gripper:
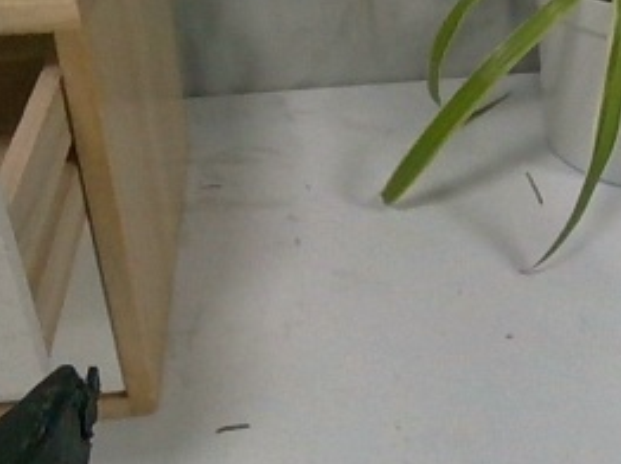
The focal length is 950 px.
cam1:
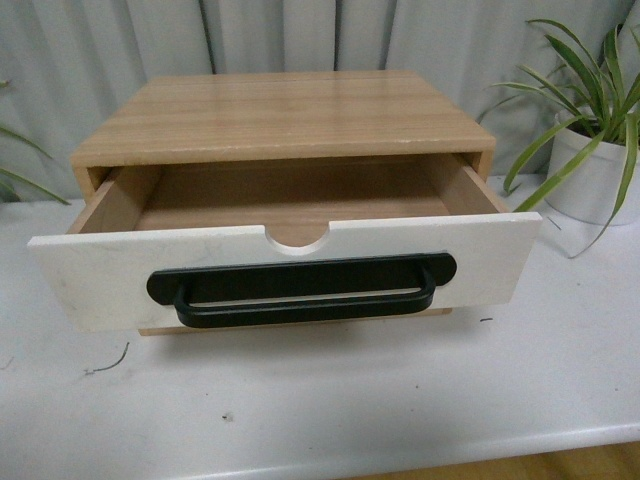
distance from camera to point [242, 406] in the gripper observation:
49 centimetres.
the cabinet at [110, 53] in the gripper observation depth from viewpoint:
42 centimetres.
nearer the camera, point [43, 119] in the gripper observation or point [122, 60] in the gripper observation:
Point [43, 119] in the gripper observation.
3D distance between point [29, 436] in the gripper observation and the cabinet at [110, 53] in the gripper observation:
35 centimetres.
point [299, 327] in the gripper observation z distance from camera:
54 centimetres.
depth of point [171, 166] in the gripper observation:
59 centimetres.
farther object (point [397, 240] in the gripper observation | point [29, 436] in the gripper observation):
Point [397, 240] in the gripper observation.
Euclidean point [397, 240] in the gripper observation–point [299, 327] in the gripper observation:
10 centimetres.
